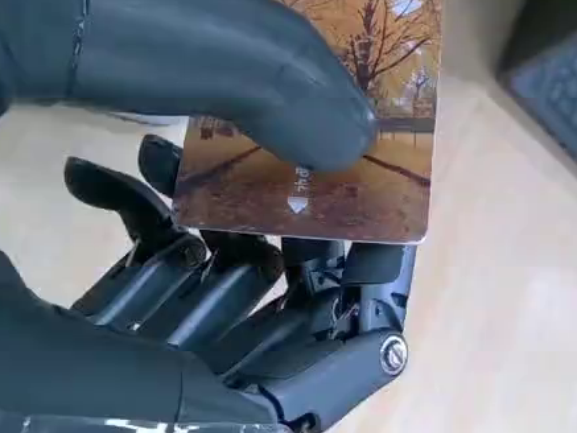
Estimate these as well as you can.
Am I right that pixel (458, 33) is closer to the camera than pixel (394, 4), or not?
No

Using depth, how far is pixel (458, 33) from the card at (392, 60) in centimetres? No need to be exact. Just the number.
26

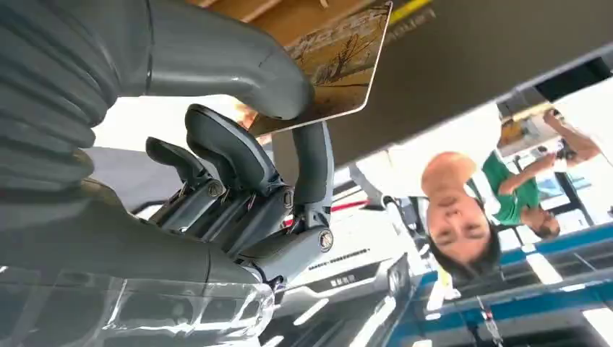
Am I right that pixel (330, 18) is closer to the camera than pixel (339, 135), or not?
Yes

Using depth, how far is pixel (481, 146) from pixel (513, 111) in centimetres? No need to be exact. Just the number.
187

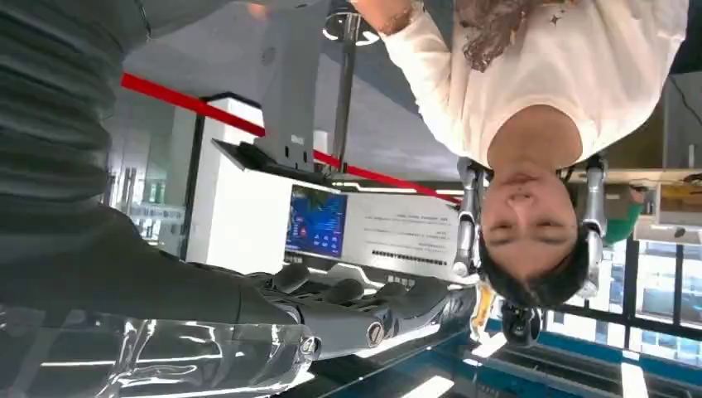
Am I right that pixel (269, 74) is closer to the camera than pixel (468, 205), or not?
Yes

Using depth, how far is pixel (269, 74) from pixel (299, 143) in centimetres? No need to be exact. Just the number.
32

